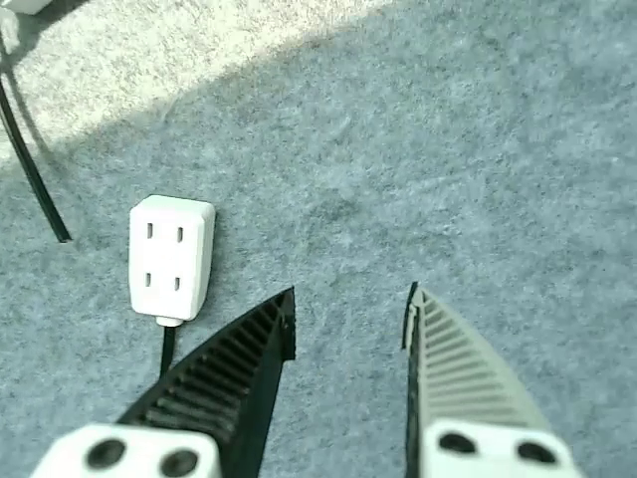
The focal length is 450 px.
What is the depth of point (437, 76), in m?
0.183
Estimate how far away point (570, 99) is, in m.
0.185
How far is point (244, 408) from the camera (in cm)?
8.7
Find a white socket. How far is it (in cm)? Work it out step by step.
Position in the image: (171, 257)
Opposite edges: (128, 258), (210, 264)
Span in the image = √((210 - 128)² + (264 - 258)²) = 82 px
True span ≈ 3.3 cm
Distance = focal length · true span / span in the image = 450 · 3.3 / 82 = 18.1 cm
